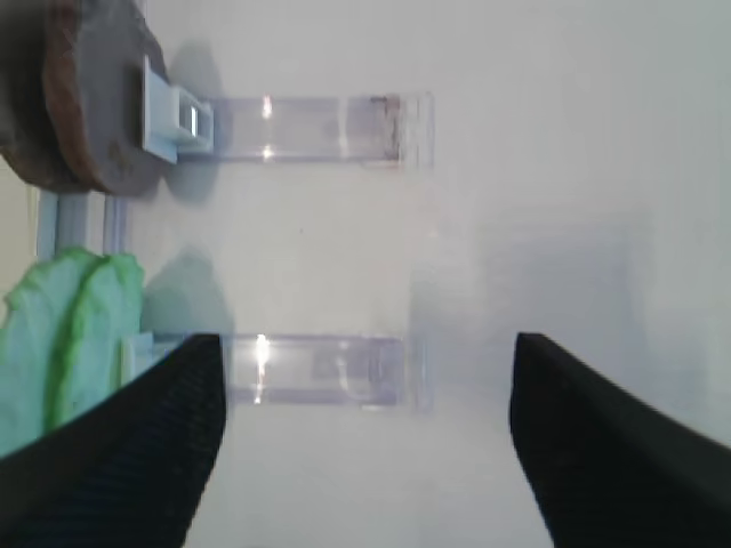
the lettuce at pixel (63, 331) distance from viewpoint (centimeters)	21.0
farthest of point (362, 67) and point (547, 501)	point (362, 67)
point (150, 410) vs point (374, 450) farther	point (374, 450)
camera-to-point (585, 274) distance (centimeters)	28.9
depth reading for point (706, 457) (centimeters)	7.2
